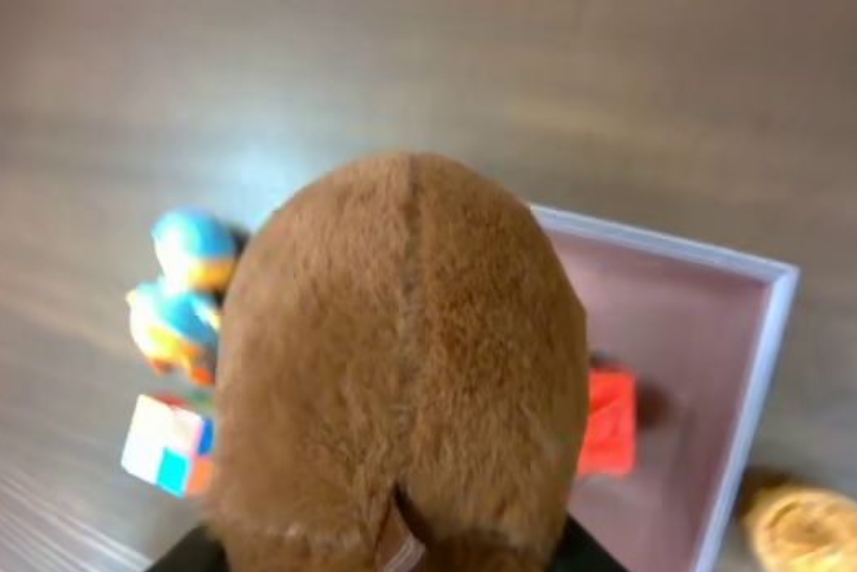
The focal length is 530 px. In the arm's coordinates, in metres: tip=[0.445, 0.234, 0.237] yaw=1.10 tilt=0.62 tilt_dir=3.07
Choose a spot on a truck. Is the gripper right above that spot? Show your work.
Truck: pixel (608, 418)
Where the gripper would land: (393, 489)
Gap right in the image ≈ 0.053 m
Gap up in the image ≈ -0.001 m
Image right, in the arm's axes = (cos(yaw), sin(yaw)) = (cos(1.10), sin(1.10)) = (0.454, 0.891)
Image up, in the arm's axes = (-sin(yaw), cos(yaw)) = (-0.891, 0.454)
Move = gap right · image right + gap up · image up = 0.053 · (0.454, 0.891) + (-0.001) · (-0.891, 0.454) = (0.025, 0.047) m
Goal = tip + move = (0.445, 0.234) + (0.025, 0.047) = (0.470, 0.281) m
Length of the move = √(0.025² + 0.047²) = 0.053 m
Lined up (within 0.02 m)? 0.053 ≥ 0.02, so no
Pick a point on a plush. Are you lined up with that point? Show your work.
Plush: pixel (399, 362)
Where the gripper would land: (393, 489)
Gap right in the image ≈ 0.006 m
Gap up in the image ≈ 0.023 m
Image right, in the arm's axes = (cos(yaw), sin(yaw)) = (cos(1.10), sin(1.10)) = (0.454, 0.891)
Image up, in the arm's axes = (-sin(yaw), cos(yaw)) = (-0.891, 0.454)
Move = gap right · image right + gap up · image up = 0.006 · (0.454, 0.891) + 0.023 · (-0.891, 0.454) = (-0.018, 0.016) m
Goal = tip + move = (0.445, 0.234) + (-0.018, 0.016) = (0.427, 0.250) m
Length of the move = √((-0.018)² + 0.016²) = 0.024 m
Lined up (within 0.02 m)? 0.024 ≥ 0.02, so no
